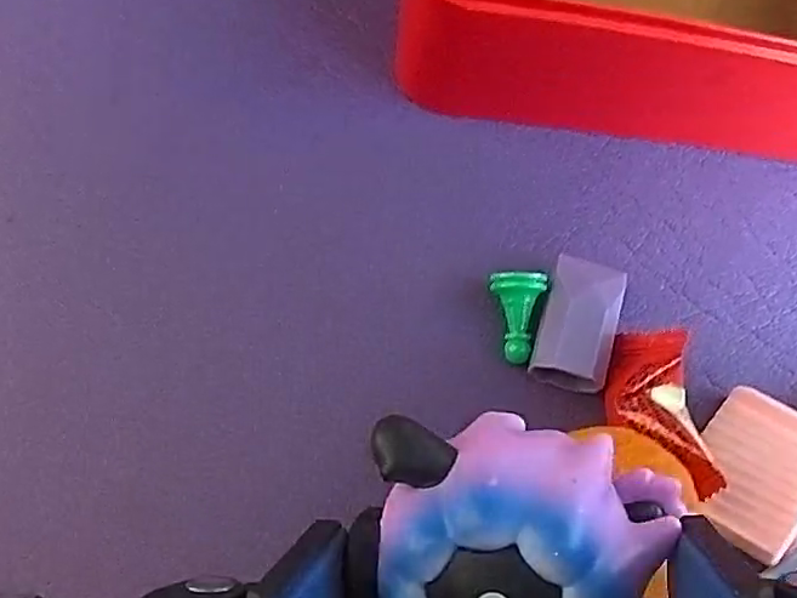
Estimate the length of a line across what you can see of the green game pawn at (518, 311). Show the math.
True span ≈ 2.7 cm
Edge pixels: (518, 271), (518, 366)
Apparent span = 366 - 271 = 95 px
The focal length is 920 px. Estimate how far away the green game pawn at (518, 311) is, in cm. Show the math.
Depth = focal length * true span / apparent span = 920 * 2.7 / 95 = 26.1 cm
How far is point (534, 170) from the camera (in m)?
0.28
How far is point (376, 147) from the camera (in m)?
0.27
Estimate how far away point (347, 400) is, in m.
0.25
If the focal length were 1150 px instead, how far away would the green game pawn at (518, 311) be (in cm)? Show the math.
Depth = focal length * true span / apparent span = 1150 * 2.7 / 95 = 32.7 cm
